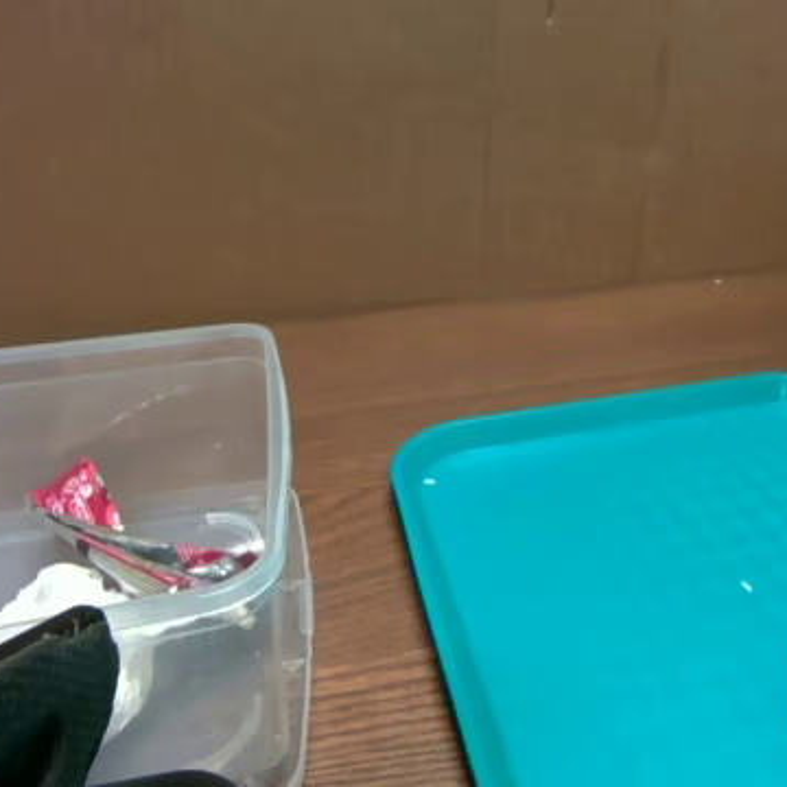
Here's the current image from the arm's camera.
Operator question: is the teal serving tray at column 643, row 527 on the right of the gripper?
yes
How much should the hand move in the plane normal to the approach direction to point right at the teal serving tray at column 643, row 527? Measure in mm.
95mm to the right; 149mm down
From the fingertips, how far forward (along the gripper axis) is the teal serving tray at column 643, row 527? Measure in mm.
227mm
